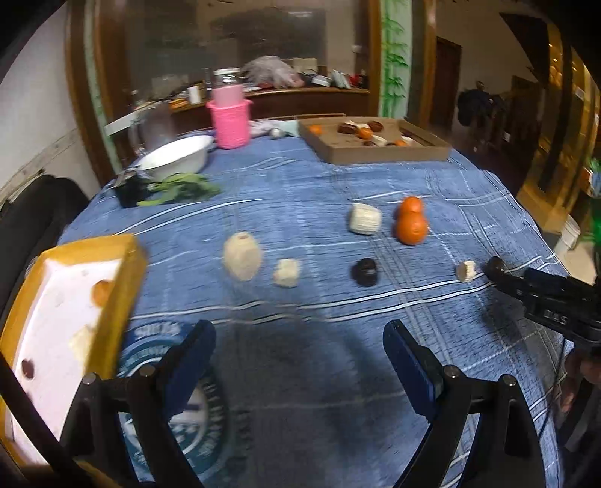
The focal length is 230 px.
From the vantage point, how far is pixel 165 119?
37.1 centimetres

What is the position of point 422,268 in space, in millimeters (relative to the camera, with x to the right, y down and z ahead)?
(124, 10, 208)

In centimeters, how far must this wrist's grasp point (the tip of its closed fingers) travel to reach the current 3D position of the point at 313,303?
6.0

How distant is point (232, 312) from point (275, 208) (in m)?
0.133

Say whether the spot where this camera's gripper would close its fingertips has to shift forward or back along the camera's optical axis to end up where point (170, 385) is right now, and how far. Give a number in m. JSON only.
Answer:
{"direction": "back", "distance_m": 0.069}

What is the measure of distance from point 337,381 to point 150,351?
15.4 centimetres

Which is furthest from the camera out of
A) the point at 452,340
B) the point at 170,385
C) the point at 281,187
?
the point at 281,187

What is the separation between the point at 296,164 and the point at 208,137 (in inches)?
7.25

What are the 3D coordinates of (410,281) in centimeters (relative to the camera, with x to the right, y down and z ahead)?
(10.5, 2.2, 19.9)

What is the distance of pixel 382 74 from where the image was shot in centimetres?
75.1

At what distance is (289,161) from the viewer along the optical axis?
37.1cm

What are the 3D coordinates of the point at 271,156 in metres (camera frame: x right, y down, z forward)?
(-0.051, -0.190, 0.401)

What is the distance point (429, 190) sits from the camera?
306 mm

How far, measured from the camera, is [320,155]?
0.387 metres

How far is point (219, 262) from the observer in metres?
0.222

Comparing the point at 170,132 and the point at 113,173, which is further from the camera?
the point at 113,173

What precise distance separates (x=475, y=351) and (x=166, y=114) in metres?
0.627

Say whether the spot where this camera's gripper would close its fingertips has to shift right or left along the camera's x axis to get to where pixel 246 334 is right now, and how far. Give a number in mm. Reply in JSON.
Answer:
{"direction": "left", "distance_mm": 40}

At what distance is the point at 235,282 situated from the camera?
0.204 meters

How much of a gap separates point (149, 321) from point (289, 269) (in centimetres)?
14.1

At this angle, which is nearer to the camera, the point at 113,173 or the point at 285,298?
the point at 285,298

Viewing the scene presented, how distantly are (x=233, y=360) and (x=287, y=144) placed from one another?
0.435m

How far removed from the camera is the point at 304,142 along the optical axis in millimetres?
459

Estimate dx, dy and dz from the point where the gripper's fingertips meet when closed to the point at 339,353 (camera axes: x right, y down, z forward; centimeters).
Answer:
(3.0, 3.4, 2.6)

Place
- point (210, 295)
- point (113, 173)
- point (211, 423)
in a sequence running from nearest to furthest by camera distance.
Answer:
point (211, 423) → point (210, 295) → point (113, 173)

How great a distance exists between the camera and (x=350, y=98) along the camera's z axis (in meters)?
0.733
